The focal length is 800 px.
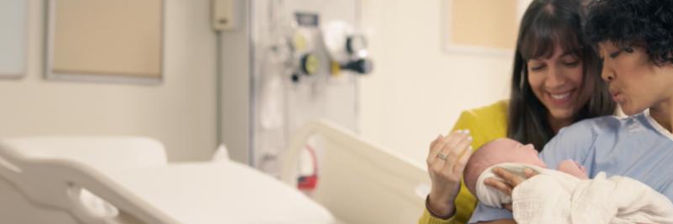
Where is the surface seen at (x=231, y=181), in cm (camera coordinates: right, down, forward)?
(-30, 20, 229)

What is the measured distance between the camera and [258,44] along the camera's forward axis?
3117 mm

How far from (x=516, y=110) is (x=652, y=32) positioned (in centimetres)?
45

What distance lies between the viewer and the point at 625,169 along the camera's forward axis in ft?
3.71

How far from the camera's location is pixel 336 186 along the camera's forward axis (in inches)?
102

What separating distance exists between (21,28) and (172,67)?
2.04 ft

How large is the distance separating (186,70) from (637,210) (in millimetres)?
2345

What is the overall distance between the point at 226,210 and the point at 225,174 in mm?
229

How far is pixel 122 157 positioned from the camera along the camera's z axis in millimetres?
2621

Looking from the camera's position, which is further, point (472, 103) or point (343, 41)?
point (472, 103)

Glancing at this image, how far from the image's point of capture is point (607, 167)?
1154 millimetres

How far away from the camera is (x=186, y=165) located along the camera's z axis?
236 centimetres

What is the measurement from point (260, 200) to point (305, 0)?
1.27 meters

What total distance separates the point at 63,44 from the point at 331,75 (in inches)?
44.2

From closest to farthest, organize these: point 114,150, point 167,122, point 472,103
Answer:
point 114,150, point 167,122, point 472,103

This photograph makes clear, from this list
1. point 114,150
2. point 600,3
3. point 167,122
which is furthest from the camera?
point 167,122

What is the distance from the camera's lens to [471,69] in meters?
4.20

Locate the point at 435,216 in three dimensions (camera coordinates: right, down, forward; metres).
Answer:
(0.15, 0.17, 1.29)

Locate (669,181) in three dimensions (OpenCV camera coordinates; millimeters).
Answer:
(422, 90, 1084)

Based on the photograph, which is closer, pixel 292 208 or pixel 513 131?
pixel 513 131

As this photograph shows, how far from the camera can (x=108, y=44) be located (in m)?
2.90

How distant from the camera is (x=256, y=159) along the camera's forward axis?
123 inches

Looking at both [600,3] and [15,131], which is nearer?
[600,3]
